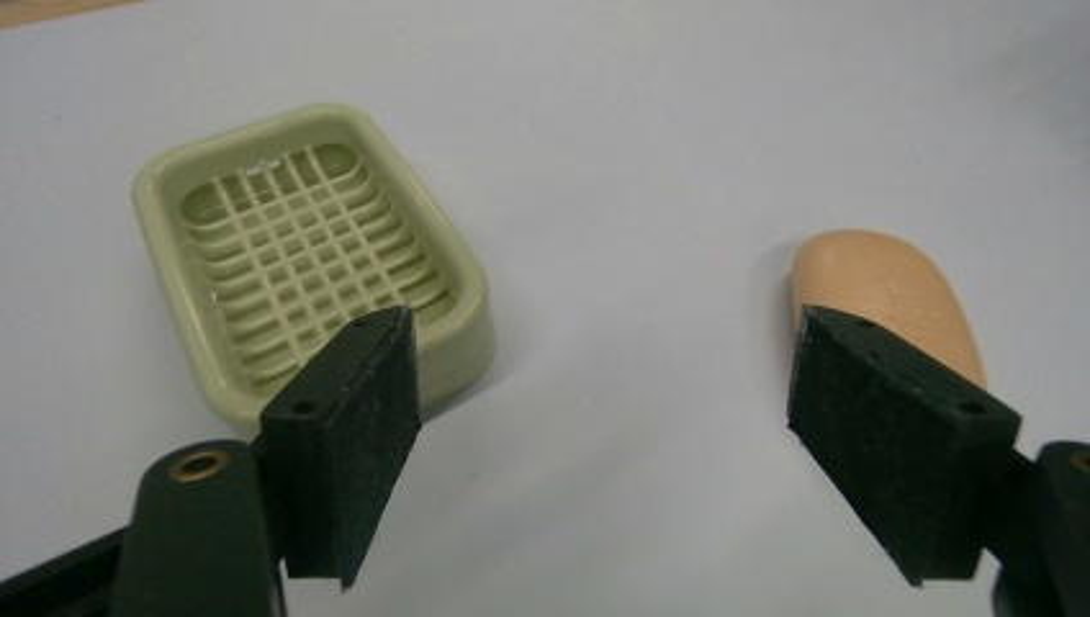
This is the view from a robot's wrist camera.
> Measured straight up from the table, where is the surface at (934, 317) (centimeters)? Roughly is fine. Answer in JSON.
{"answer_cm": 3}
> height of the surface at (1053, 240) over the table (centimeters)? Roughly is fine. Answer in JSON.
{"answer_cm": 0}
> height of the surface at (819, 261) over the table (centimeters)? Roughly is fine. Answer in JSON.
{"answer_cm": 2}
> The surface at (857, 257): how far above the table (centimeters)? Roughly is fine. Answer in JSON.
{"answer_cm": 2}
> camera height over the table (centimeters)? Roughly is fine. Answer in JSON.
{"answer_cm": 17}
